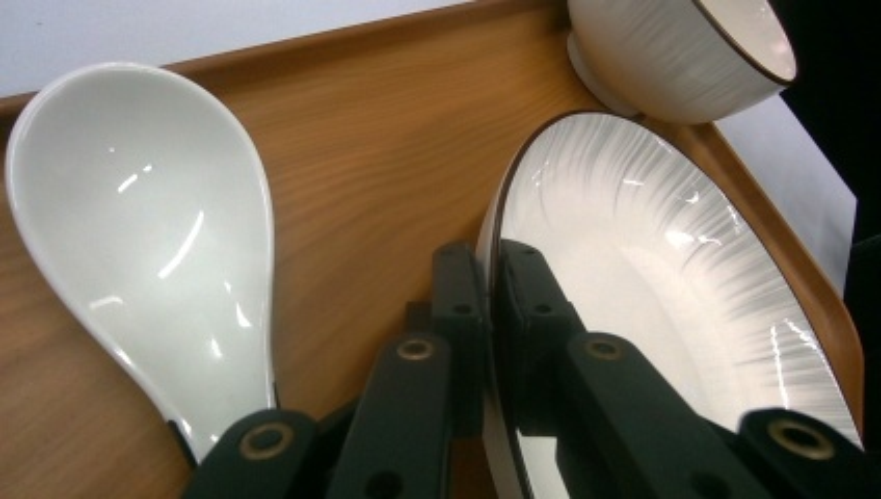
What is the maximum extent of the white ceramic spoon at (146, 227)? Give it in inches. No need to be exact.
~3 inches
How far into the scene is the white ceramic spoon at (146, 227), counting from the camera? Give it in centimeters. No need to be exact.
~9 centimeters
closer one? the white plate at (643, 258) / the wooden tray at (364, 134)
the wooden tray
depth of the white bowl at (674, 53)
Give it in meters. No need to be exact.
~0.17 meters
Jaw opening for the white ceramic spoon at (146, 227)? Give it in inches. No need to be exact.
~2 inches
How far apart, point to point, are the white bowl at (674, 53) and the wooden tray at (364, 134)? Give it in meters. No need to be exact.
~0.13 meters
